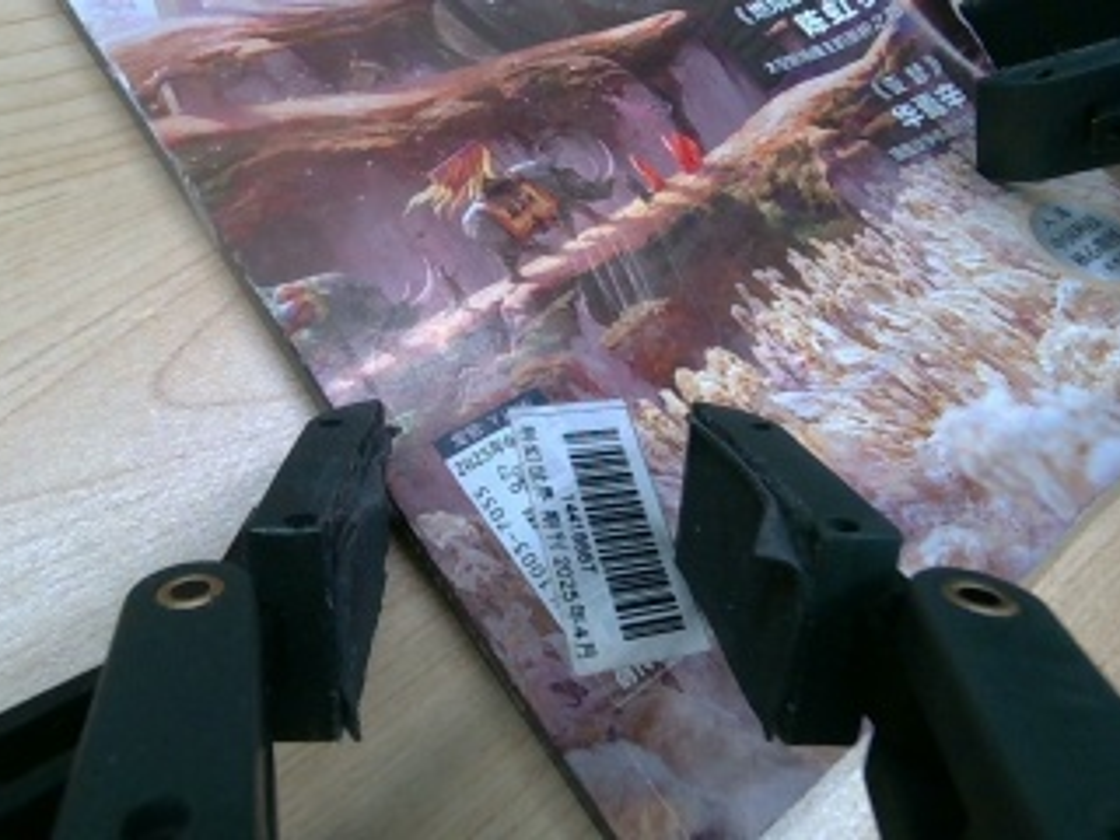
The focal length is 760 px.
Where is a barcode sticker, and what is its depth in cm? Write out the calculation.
Position in the image: (617, 533)
Opposite edges: (554, 406), (645, 663)
Size in the image = sqrt((645 - 554)^2 + (663 - 406)^2) = 273 px
True size: about 3.5 cm
Distance from the camera = focal length * true size / size in the image = 760 * 3.5 / 273 = 9.7 cm
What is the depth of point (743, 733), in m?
0.091
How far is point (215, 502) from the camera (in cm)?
10.9
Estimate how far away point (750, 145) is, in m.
0.158
